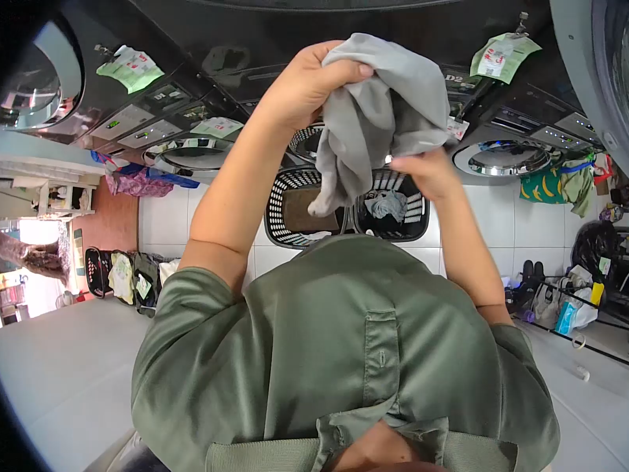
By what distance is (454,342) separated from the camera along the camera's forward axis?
170 mm

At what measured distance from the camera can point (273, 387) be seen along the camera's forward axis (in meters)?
0.142

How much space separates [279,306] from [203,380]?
91 millimetres

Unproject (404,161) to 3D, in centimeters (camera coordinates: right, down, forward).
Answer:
(10.0, -8.5, 25.0)

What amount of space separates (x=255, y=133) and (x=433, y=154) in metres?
0.205

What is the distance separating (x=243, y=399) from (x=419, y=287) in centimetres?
19.3

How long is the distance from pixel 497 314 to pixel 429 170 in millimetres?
227

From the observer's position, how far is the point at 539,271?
1.102 meters

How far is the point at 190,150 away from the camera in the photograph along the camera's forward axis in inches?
46.04

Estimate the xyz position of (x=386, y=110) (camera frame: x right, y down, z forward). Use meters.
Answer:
(0.071, -0.133, 0.221)

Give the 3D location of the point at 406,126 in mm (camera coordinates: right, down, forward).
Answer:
(118, -147, 281)

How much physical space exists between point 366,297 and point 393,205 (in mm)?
1177

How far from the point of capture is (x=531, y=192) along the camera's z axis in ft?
3.106

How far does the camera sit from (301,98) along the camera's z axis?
0.583 feet

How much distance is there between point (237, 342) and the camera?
17.3 centimetres

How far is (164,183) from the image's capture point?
1.599 m

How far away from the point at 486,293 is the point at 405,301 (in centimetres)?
16.0

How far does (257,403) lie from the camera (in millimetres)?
133
